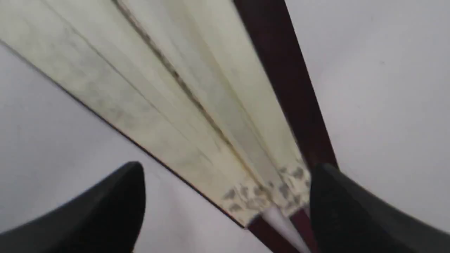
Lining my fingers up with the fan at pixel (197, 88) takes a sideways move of 0.015 m left.
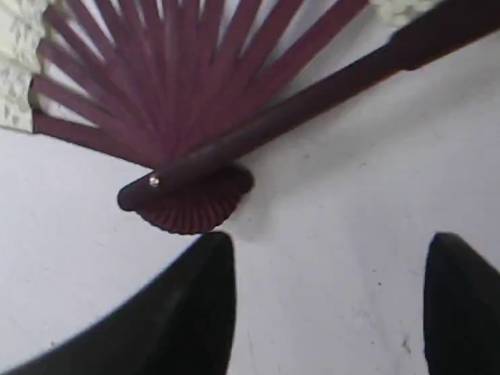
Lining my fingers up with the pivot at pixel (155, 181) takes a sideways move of 0.065 m left.
